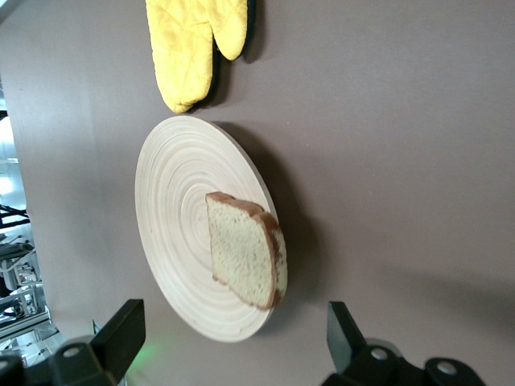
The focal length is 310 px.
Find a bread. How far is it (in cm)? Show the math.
Position in the image: (247, 239)
Edge pixels: (243, 200), (253, 305)
Size in the image = √((253 − 243)² + (305 − 200)²) = 105 px
True size ≈ 11.1 cm
Depth = focal length × true size / size in the image = 310 × 11.1 / 105 = 32.8 cm
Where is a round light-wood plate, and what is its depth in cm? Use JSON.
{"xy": [190, 160], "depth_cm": 42.0}
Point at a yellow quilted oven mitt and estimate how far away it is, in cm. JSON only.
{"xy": [183, 26], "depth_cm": 36.1}
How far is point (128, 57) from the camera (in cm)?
52.1
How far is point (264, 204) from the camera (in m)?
0.317
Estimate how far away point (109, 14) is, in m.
0.537
